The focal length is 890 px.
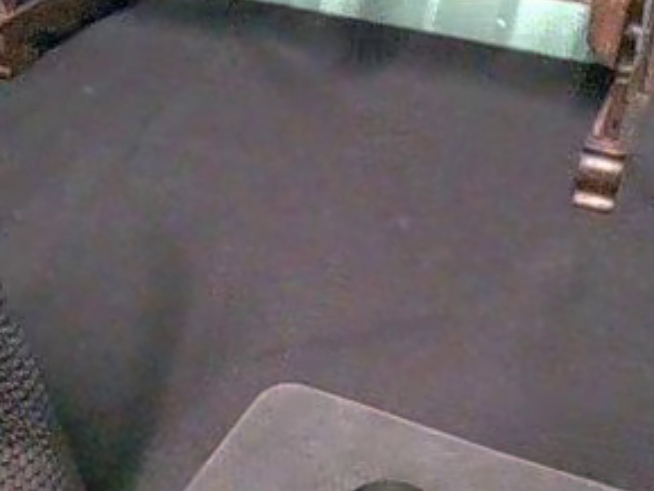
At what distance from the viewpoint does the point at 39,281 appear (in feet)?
0.922

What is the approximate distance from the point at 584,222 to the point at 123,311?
5.93 inches

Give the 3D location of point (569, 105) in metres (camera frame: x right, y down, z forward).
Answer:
(0.095, -0.054, 0.354)

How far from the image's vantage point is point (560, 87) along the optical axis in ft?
1.201

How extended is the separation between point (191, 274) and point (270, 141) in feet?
0.264

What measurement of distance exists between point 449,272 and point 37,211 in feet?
0.470

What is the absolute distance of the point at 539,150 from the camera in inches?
13.00

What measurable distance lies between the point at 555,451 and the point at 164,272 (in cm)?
13.3

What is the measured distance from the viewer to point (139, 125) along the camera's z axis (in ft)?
1.167

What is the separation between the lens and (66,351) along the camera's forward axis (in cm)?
25.5

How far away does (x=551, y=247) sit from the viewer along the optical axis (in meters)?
0.285

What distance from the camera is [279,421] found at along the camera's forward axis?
23.0 cm

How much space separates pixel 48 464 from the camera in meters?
0.168

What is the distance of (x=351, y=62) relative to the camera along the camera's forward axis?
1.279 ft

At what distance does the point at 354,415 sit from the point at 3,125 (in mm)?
207

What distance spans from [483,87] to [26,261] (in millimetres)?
191

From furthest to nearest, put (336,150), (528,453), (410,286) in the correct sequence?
(336,150), (410,286), (528,453)

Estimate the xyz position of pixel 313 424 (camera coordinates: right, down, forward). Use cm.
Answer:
(-0.4, 4.7, 22.9)

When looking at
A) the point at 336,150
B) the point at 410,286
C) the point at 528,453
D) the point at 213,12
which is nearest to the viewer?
the point at 528,453

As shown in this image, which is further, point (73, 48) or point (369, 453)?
point (73, 48)

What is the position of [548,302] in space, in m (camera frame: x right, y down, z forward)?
(0.066, 0.017, 0.264)

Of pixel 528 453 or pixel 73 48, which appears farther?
pixel 73 48
